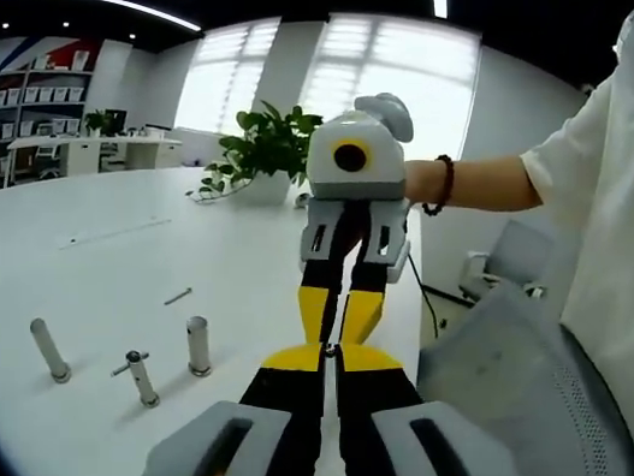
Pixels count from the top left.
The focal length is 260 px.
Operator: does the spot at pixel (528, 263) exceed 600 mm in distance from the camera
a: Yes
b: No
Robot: a
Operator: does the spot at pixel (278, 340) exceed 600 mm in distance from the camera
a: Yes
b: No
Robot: b
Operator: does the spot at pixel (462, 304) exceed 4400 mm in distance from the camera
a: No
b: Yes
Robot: a
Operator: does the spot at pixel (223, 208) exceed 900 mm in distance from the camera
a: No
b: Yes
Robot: a
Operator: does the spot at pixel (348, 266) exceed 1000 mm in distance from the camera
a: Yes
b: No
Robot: b
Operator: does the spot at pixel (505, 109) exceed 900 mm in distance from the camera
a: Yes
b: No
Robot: a
